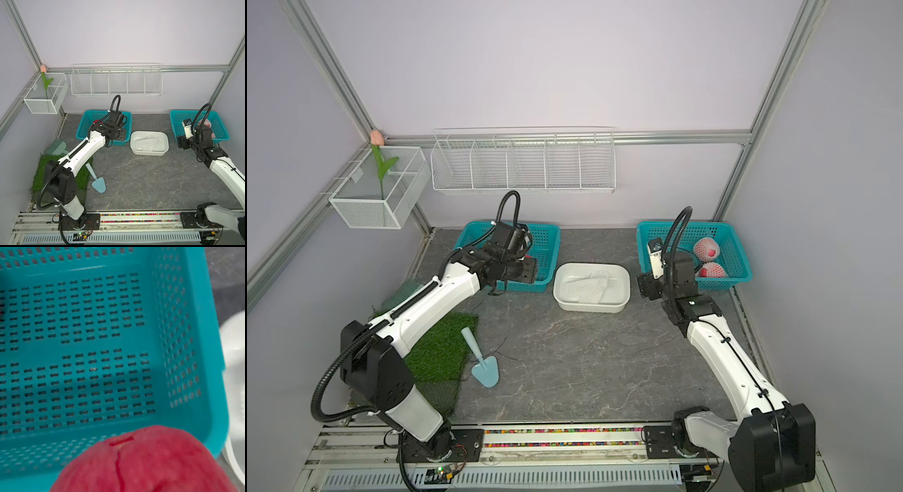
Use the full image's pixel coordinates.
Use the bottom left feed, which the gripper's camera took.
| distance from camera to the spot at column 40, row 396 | 12 inches. |
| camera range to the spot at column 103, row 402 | 11 inches. |
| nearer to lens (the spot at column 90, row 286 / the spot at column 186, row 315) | The spot at column 186, row 315. |
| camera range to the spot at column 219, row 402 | 7 inches. |
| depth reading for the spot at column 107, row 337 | 12 inches. |
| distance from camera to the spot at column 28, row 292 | 13 inches. |
